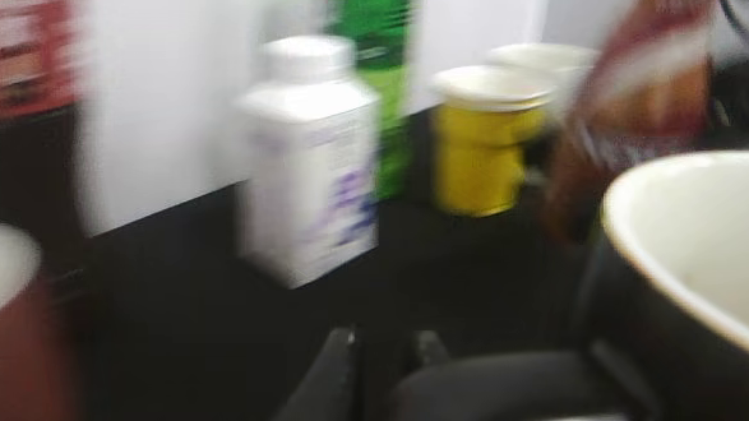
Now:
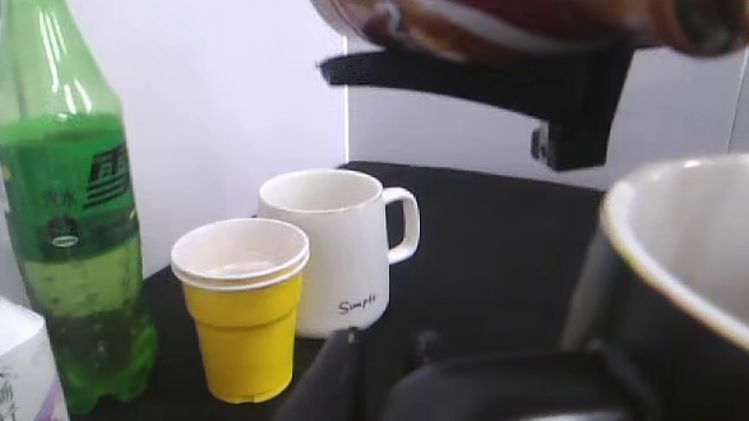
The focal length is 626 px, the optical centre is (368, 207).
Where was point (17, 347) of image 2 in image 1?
[360, 108]
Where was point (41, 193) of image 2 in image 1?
[365, 9]
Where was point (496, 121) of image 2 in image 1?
hidden
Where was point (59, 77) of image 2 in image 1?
out of view
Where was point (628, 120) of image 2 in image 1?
out of view
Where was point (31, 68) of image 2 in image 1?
out of view
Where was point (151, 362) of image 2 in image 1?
[399, 174]
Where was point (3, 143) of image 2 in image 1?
out of view
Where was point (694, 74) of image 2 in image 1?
out of view
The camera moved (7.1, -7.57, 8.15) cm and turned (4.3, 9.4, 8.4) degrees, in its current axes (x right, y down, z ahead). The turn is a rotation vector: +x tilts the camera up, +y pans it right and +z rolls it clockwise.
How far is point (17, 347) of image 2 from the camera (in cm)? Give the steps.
Match in image 1: (360, 108)
Lens distortion: small
Without the rotation = (360, 108) rotated by (-4.3, -9.4, -8.4) degrees = (246, 164)
Disparity in x = 246 - 17 = 229 px
Pixels from centre = 246 - 368 = -122 px
Depth = (focal length × move right - pixels from centre × move ahead) / disparity = (626 × 7.1 - (-122) × 8.15) / 229 = (4444.6 - (-994.3)) / 229 = 5438.9 / 229 = 23.8 cm
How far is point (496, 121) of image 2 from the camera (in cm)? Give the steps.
Match in image 1: hidden, so can't triangulate
Depth by eye ≈ 70.1 cm
